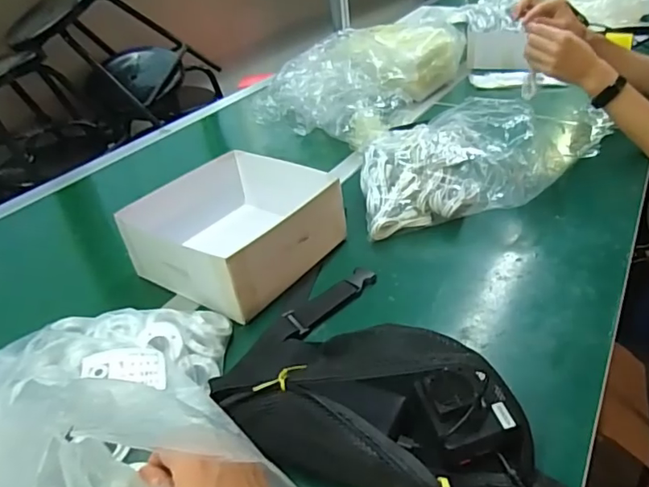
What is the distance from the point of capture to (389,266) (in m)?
0.680

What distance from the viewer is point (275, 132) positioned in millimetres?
1086

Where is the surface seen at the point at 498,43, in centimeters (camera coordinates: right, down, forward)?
(45.3, -51.8, 127.9)

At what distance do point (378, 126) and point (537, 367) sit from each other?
0.562 m

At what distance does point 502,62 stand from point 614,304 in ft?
3.059

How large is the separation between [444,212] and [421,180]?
5.8cm

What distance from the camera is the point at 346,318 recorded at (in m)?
0.600

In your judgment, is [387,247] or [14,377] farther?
[387,247]

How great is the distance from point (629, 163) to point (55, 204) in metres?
1.777

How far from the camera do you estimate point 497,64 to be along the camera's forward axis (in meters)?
1.302

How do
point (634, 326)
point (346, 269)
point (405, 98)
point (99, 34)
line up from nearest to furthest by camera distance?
1. point (346, 269)
2. point (405, 98)
3. point (634, 326)
4. point (99, 34)

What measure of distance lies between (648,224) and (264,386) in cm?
98.0

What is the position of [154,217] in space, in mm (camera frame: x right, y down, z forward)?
(-218, -35, 712)

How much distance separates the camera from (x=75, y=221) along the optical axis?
1898 mm

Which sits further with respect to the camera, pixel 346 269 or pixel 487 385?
pixel 346 269

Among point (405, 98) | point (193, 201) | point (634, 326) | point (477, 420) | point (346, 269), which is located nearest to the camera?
point (477, 420)

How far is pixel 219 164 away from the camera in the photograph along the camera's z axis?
0.792 meters

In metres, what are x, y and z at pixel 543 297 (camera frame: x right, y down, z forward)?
(0.258, 0.064, 0.588)

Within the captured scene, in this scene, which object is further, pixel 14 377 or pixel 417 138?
pixel 417 138

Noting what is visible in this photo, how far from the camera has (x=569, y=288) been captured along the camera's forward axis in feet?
1.944

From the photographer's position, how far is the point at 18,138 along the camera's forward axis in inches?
64.09

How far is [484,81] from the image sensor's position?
1201 mm

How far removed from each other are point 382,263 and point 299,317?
146 millimetres
